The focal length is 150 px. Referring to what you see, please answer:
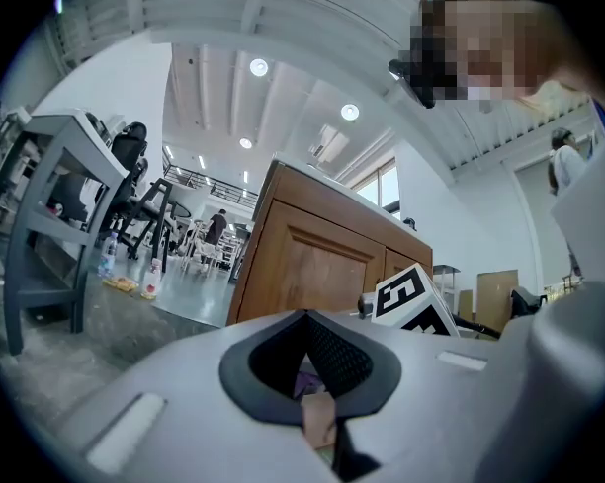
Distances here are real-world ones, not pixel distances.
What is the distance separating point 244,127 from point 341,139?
14.000ft

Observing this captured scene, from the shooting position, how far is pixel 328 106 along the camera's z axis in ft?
12.22

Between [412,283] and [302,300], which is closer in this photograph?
[412,283]

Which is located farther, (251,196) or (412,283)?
(251,196)

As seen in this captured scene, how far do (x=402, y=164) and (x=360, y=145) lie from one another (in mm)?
2037

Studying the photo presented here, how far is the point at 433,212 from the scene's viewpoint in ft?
7.68

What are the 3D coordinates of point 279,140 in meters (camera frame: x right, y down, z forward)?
(-1.024, -4.366, 5.670)

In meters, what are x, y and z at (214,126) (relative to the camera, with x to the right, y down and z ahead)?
(-4.082, -5.217, 5.201)

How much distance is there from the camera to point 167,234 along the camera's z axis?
110.1 centimetres

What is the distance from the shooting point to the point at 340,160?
5.60 meters

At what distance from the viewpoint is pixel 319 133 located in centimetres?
477.9

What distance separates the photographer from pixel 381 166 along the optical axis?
4.66 metres

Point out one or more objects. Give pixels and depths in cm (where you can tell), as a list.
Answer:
- cabinet (307, 276): 24.7 cm
- grey table (60, 176)

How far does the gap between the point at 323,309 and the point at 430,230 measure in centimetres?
322.9

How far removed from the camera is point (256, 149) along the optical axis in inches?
248.07

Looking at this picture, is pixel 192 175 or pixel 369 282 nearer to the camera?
pixel 369 282

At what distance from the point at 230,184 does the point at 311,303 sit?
7.31 meters

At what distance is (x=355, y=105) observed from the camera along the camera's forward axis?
3316mm
